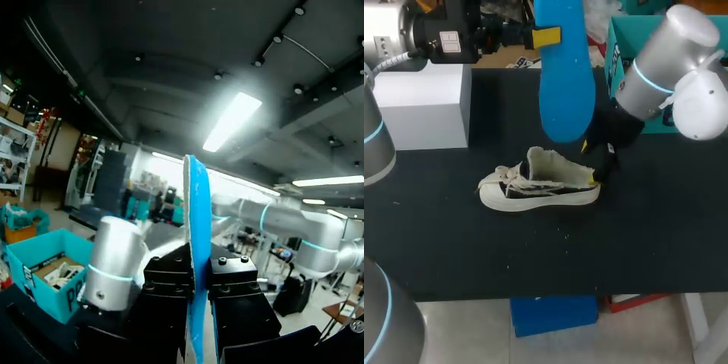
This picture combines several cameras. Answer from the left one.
measured distance pixel x=278, y=164 to pixel x=300, y=279 (m) = 3.18
closest between pixel x=300, y=279 and pixel x=278, y=164 = pixel x=300, y=279
measured depth of pixel x=92, y=222 (m) = 1.42
pixel x=189, y=75 distance from lens (m) = 2.19
pixel x=173, y=183 camera depth (m) = 4.94
pixel x=211, y=106 camera distance (m) = 2.66
